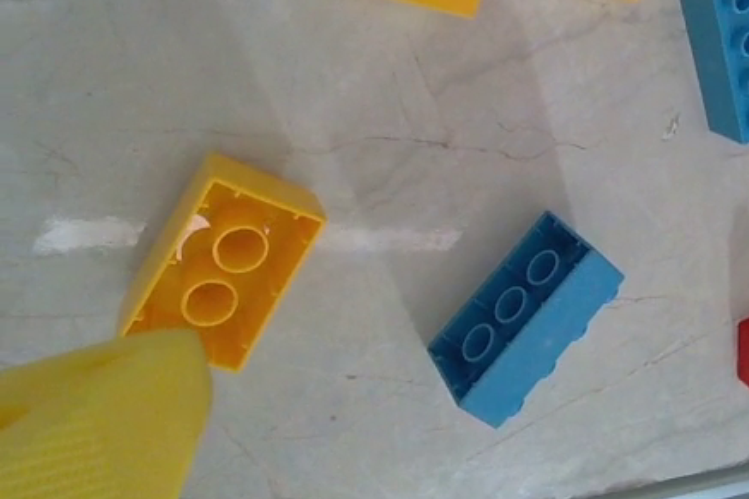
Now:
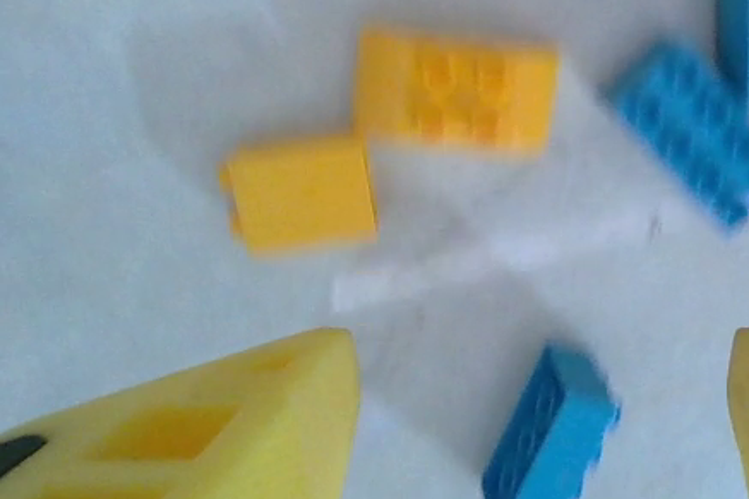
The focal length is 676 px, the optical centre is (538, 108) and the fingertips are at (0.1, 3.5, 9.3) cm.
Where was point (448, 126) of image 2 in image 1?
out of view
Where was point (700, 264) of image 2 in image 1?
[691, 179]
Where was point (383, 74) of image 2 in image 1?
out of view
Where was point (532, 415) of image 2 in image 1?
[520, 281]
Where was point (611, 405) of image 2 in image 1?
[614, 282]
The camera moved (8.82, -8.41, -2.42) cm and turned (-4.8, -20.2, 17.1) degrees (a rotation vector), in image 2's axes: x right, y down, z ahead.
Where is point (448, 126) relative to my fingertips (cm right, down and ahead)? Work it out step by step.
Same point in image 1: out of view, so can't triangulate
Estimated depth ~ 20.0 cm
Right of the camera = (x - centre x) * depth / focal length = (448 - 538) * 20.0 / 676 = -2.7 cm
Down from the camera = (y - centre y) * depth / focal length = (126 - 108) * 20.0 / 676 = 0.5 cm
Offset = (right, down, depth) - fingertips = (-2.7, 0.5, 20.0) - (0.1, 3.5, 9.3) = (-2.8, -3.0, 10.7) cm
Would closing now pinch that exact spot? no
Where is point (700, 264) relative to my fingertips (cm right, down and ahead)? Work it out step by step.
Same point in image 1: (691, 179)
Lens distortion: small
Without the rotation = (691, 179) rotated by (4.8, 20.2, -17.1) degrees = (980, 34)
Parallax in x = 980 - 700 = 280 px
Pixels from centre = 980 - 538 = 442 px
Depth = (focal length * move right - pixels from centre * move ahead) / parallax = (676 * 8.82 - 442 * (-2.42)) / 280 = (5962.32 - (-1069.64)) / 280 = 7031.96 / 280 = 25.1 cm
Right of the camera = (x - centre x) * depth / focal length = (700 - 538) * 25.1 / 676 = 6.0 cm
Down from the camera = (y - centre y) * depth / focal length = (264 - 108) * 25.1 / 676 = 5.8 cm
Offset = (right, down, depth) - fingertips = (6.0, 5.8, 25.1) - (0.1, 3.5, 9.3) = (5.9, 2.3, 15.8) cm
Would closing now pinch that exact spot? no
